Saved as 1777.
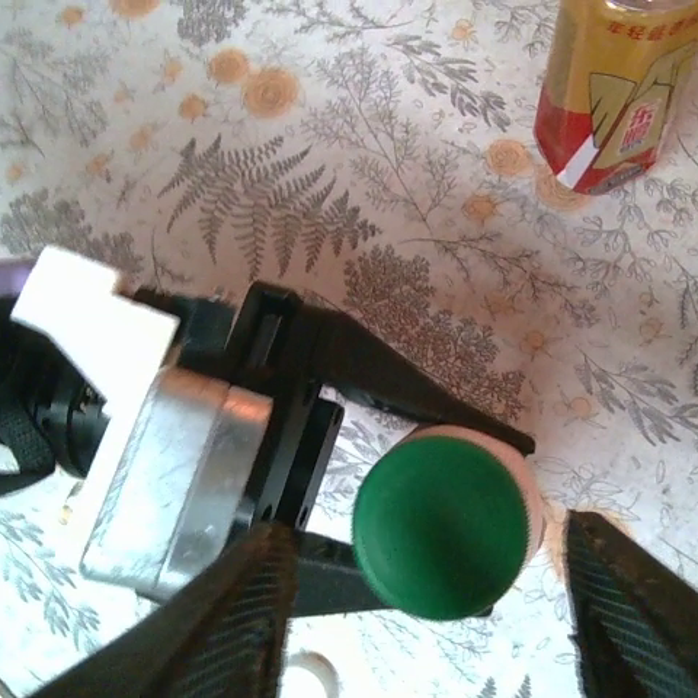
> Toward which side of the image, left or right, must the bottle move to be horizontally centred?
left
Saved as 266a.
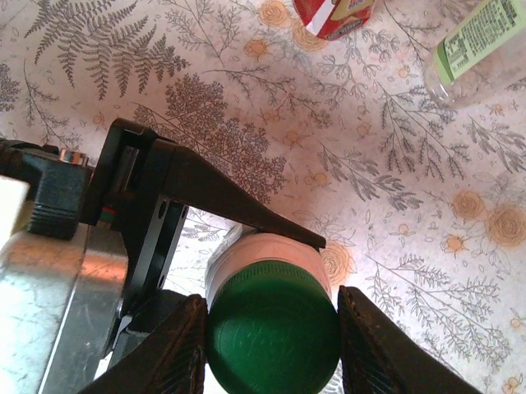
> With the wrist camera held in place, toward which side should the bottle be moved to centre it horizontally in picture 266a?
left
